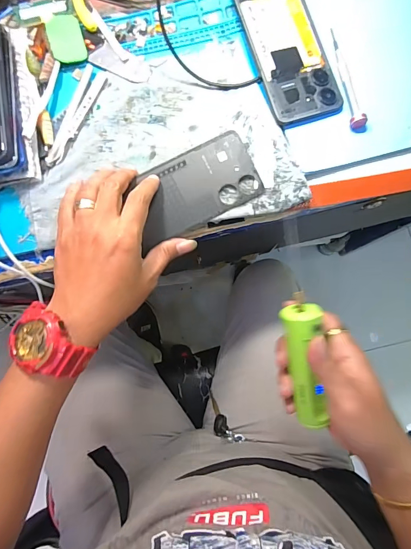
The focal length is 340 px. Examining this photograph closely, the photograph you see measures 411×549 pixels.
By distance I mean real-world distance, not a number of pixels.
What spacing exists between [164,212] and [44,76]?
0.197 metres

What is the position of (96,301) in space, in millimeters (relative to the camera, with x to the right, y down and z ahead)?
(-94, 23, 298)

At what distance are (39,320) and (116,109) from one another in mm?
241

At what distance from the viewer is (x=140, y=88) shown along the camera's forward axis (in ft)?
1.220

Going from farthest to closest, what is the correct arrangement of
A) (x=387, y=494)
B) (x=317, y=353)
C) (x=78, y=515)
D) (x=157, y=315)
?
(x=157, y=315), (x=78, y=515), (x=387, y=494), (x=317, y=353)

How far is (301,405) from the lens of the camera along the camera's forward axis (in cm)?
33.0

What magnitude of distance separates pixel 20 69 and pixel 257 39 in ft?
0.848

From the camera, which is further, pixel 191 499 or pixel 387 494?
pixel 191 499

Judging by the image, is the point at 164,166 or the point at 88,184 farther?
the point at 164,166

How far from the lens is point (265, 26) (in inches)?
14.03

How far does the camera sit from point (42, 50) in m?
0.368

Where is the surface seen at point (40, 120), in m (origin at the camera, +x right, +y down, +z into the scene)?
(-0.174, -0.164, 0.358)

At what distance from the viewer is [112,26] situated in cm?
38.1

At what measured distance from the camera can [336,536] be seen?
0.340 m

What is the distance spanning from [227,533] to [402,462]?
16.7 cm

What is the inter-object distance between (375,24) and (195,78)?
23.7cm

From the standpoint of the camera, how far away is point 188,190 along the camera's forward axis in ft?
1.159

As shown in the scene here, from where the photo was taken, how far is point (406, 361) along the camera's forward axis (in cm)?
129.4

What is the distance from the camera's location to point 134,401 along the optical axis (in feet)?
1.815

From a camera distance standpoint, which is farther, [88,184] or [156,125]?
[156,125]

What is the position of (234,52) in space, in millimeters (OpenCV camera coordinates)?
(33, -250, 369)

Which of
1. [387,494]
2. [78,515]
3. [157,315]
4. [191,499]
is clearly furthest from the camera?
[157,315]

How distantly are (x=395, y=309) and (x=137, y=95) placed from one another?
133.2 cm
